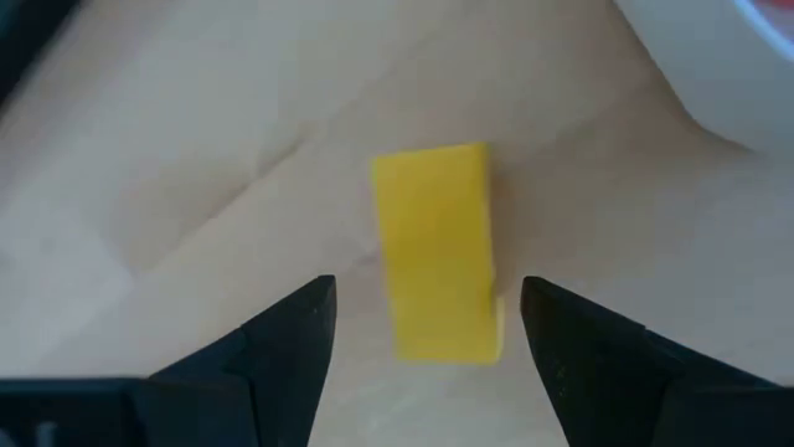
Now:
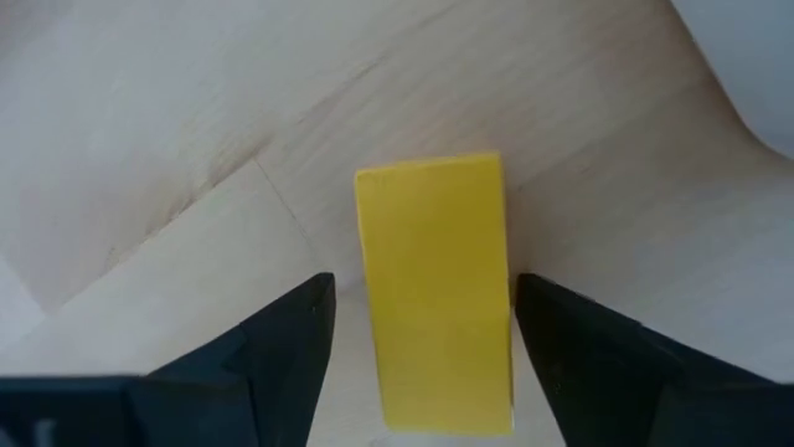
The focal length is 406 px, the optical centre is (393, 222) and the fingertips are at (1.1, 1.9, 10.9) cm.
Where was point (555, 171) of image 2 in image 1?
[533, 158]
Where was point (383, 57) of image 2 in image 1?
[395, 68]
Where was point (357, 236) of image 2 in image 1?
[374, 216]
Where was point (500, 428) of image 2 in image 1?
[487, 359]
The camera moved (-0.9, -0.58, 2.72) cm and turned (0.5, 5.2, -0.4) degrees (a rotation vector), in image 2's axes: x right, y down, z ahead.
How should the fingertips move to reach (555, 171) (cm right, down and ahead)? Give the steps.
In image 1: (533, 158)
Lens distortion: small
Corrected for the turn = (533, 158) rotated by (-0.5, -5.2, 0.4) degrees = (493, 164)
Shift in x = 493 - 555 = -62 px
Pixels from centre = 493 - 393 = 100 px
Depth = (focal length · move right - pixels from centre · move ahead) / shift = (406 · (-0.9) - 100 · 2.72) / (-62) = (-365.4 - 272) / (-62) = -637.4 / (-62) = 10.3 cm
Right of the camera = (x - centre x) · depth / focal length = (555 - 393) · 10.3 / 406 = 4.1 cm
Down from the camera = (y - centre y) · depth / focal length = (171 - 222) · 10.3 / 406 = -1.3 cm
Offset = (right, down, depth) - fingertips = (4.1, -1.3, 10.3) - (1.1, 1.9, 10.9) = (3.0, -3.2, -0.6) cm
Between the fingers? no
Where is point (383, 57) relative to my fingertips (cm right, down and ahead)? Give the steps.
In image 1: (395, 68)
Lens distortion: small
Corrected for the turn = (395, 68) rotated by (-0.5, -5.2, 0.4) degrees = (359, 71)
Shift in x = 359 - 383 = -24 px
Pixels from centre = 359 - 393 = -34 px
Depth = (focal length · move right - pixels from centre · move ahead) / shift = (406 · (-0.9) - (-34) · 2.72) / (-24) = (-365.4 - (-92.48)) / (-24) = -272.92 / (-24) = 11.4 cm
Right of the camera = (x - centre x) · depth / focal length = (383 - 393) · 11.4 / 406 = -0.3 cm
Down from the camera = (y - centre y) · depth / focal length = (57 - 222) · 11.4 / 406 = -4.6 cm
Offset = (right, down, depth) - fingertips = (-0.3, -4.6, 11.4) - (1.1, 1.9, 10.9) = (-1.4, -6.5, 0.5) cm
Between the fingers? no
